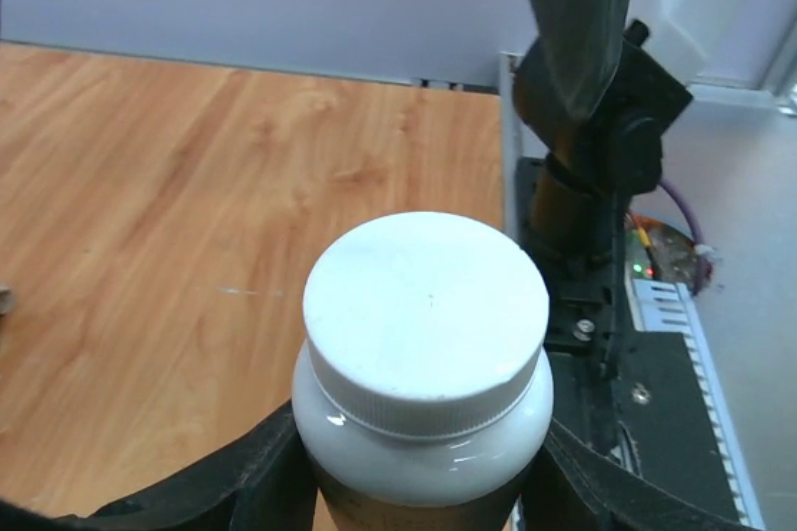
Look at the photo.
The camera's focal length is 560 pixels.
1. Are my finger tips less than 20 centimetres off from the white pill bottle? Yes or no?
yes
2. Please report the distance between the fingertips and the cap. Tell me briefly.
Straight-line range from the fingertips to the cap: 7.0 centimetres.
